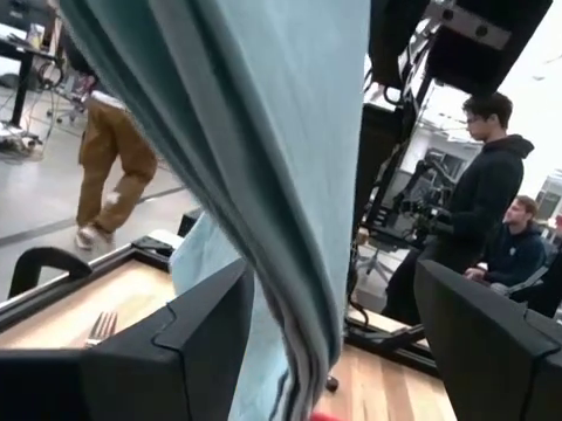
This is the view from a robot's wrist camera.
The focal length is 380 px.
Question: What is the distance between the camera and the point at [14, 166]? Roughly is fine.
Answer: around 383 centimetres

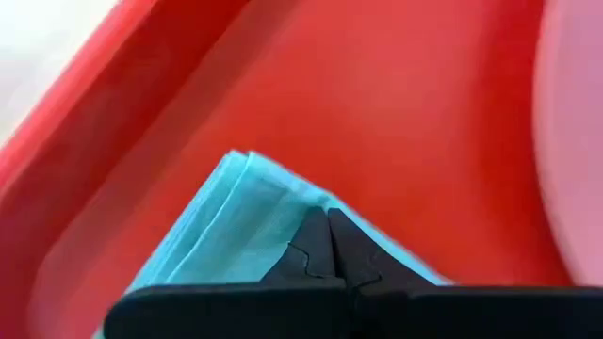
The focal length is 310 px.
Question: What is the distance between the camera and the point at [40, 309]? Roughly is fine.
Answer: around 12 centimetres

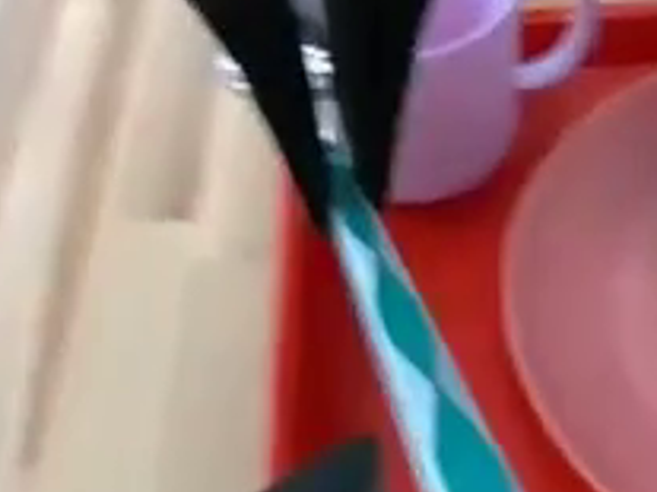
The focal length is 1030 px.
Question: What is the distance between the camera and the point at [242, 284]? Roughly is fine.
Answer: around 43 centimetres

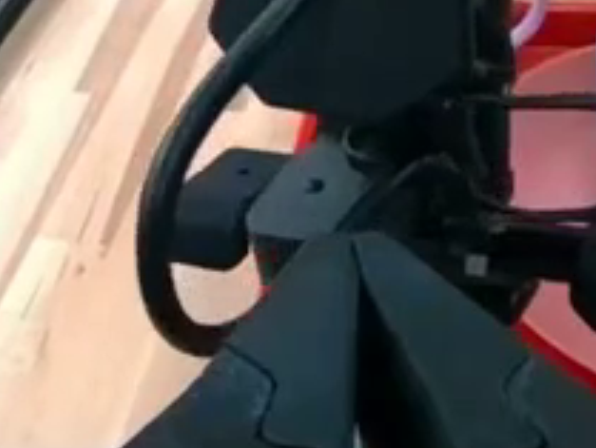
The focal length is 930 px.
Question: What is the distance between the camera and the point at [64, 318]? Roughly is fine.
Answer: around 46 centimetres

